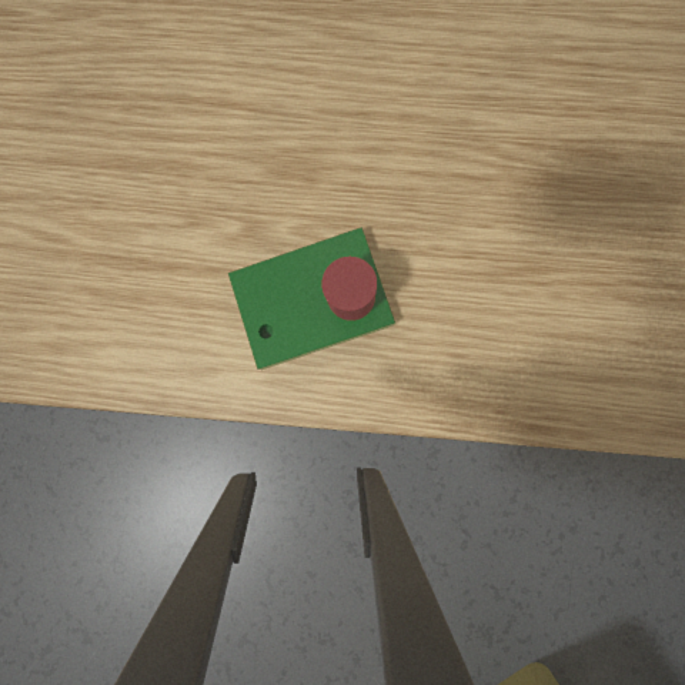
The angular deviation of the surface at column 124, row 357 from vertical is 90°.
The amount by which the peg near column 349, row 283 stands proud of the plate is 32 millimetres.
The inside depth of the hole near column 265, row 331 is 7 millimetres.
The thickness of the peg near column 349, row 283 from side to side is 26 millimetres.
